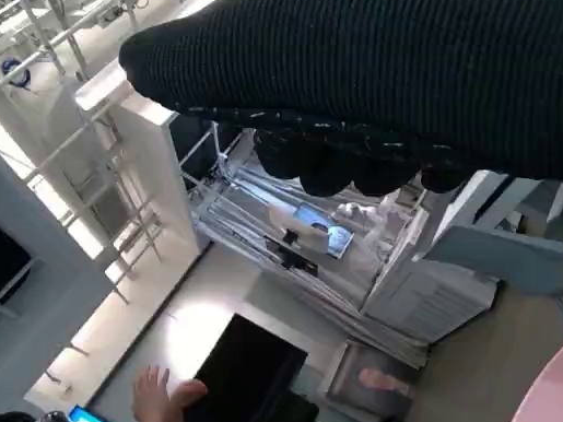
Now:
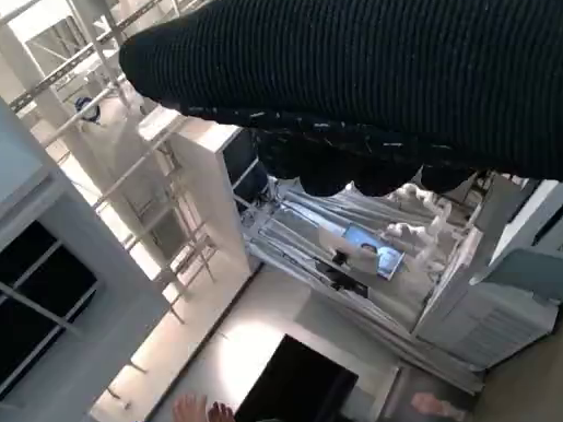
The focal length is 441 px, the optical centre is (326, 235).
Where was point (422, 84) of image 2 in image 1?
on the gripper
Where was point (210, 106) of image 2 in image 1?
on the gripper
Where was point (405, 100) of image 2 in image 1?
on the gripper
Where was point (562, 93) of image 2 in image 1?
on the gripper
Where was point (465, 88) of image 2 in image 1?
on the gripper
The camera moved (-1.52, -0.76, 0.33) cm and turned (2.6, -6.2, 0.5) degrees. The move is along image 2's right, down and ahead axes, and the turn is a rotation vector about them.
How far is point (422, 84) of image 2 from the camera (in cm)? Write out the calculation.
Match in image 1: it moves with the camera, so can't triangulate
Depth by eye ≈ 6.3 cm
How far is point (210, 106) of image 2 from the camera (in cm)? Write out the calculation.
Match in image 1: it moves with the camera, so can't triangulate
Depth by eye ≈ 7.9 cm
